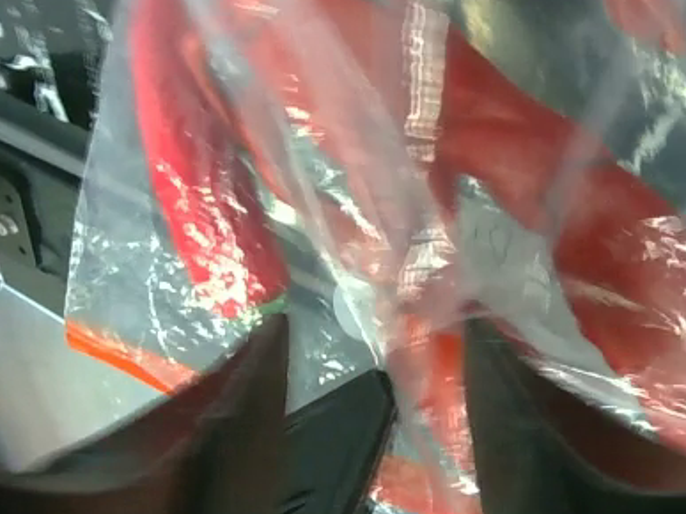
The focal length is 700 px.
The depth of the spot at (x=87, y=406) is 55.6 centimetres.
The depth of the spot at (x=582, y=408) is 9.1 centimetres.
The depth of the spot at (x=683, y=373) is 20.5 centimetres.
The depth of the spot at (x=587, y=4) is 19.6 centimetres.
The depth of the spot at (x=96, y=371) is 51.3 centimetres.
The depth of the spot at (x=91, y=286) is 43.0 centimetres.
